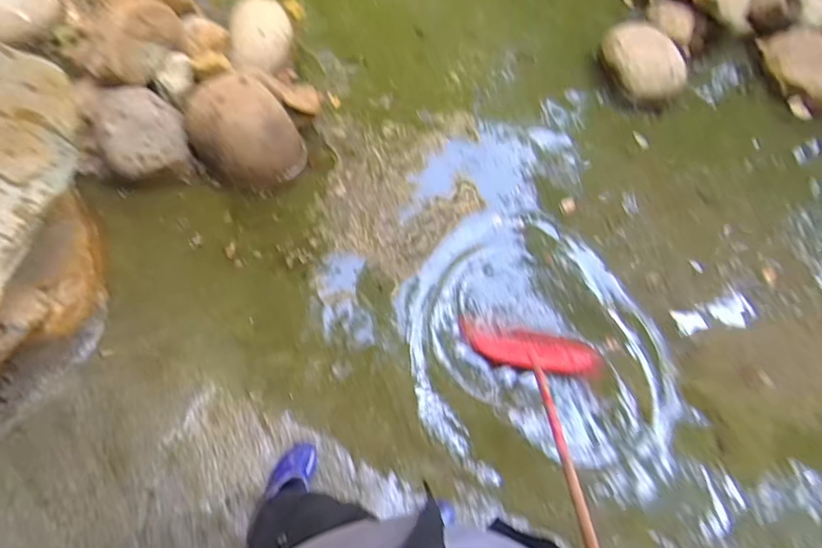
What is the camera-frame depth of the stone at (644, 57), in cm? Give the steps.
Edge pixels: (601, 62), (686, 62)
Actual span across the line of sight ≈ 26.7 cm
Span in pixels = 686 − 601 = 85 px
Focal length ≈ 500 px
Distance from the camera = focal length × actual span / span in pixels = 500 × 26.7 / 85 = 157.1 cm
